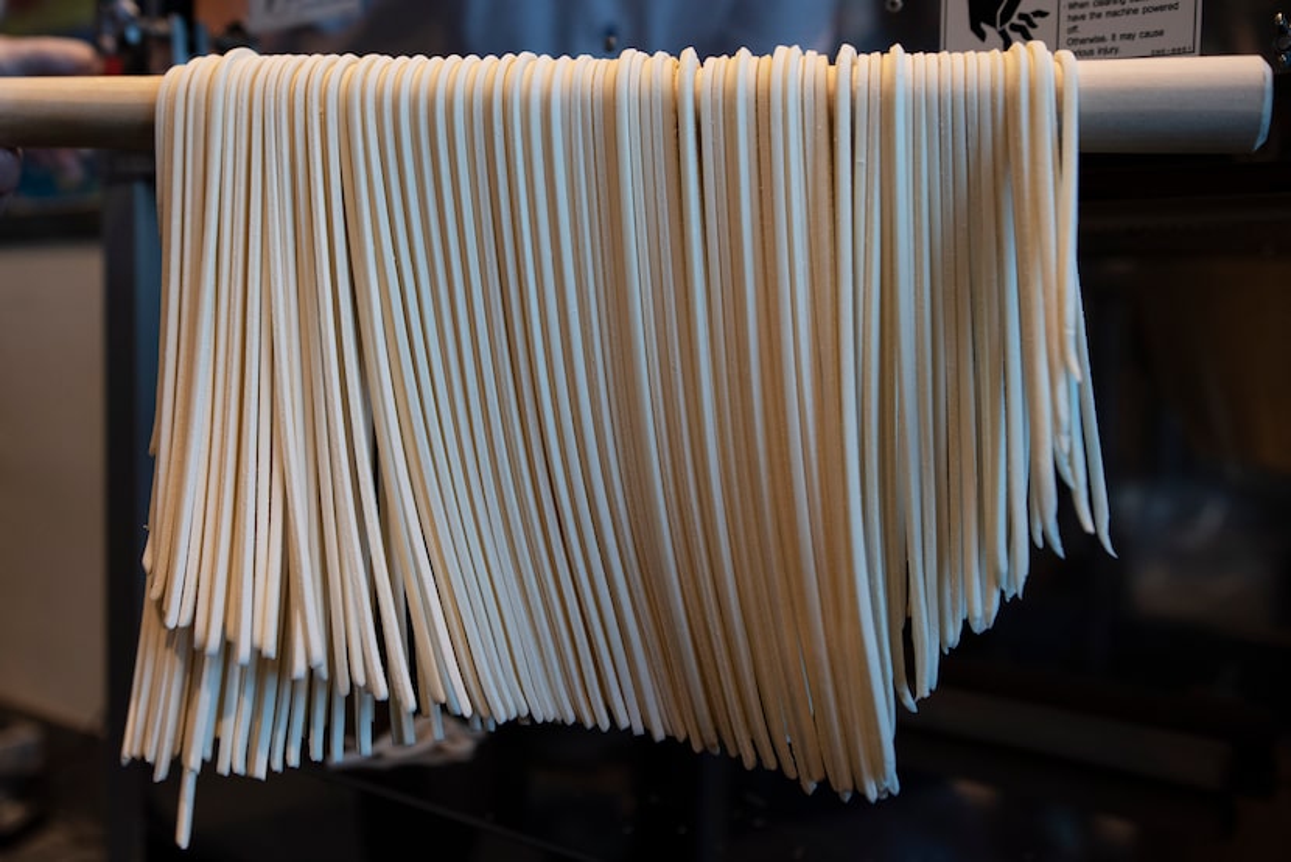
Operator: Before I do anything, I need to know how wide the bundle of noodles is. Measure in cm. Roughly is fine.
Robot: 26
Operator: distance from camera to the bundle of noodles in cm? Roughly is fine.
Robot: 34
